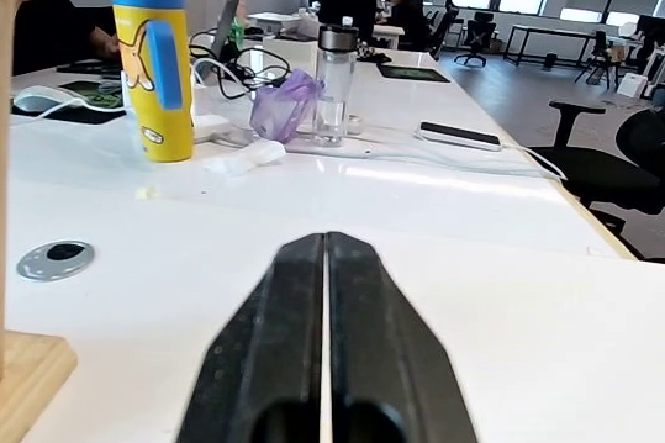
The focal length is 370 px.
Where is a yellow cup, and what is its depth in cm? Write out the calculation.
Pixel: (149, 21)
Opposite edges: (127, 79), (190, 69)
Size in pixels = √((190 − 127)² + (79 − 69)²) = 64 px
Physical size ≈ 7.4 cm
Distance from the camera = focal length × physical size ÷ size in pixels = 370 × 7.4 ÷ 64 = 42.8 cm
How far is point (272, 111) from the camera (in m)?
0.580
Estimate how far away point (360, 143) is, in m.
0.568
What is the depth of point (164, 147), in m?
0.470
